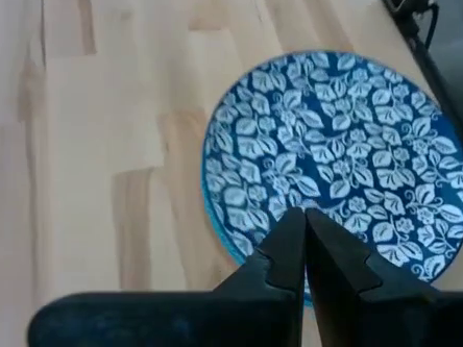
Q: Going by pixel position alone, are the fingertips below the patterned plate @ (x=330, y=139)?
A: Yes.
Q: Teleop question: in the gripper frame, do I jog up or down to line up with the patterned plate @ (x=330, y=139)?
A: In the end effector's frame, the vertical direction toward the patterned plate @ (x=330, y=139) is down.
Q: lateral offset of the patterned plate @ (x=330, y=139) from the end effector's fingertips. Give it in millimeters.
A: The left/right displacement of the patterned plate @ (x=330, y=139) relative to the tool tip is 35 mm to the right.
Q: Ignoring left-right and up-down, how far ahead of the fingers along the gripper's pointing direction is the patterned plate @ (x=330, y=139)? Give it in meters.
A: The approach depth from the fingertips to the patterned plate @ (x=330, y=139) is about 0.170 m.
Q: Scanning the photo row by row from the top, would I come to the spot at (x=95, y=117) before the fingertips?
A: Yes.
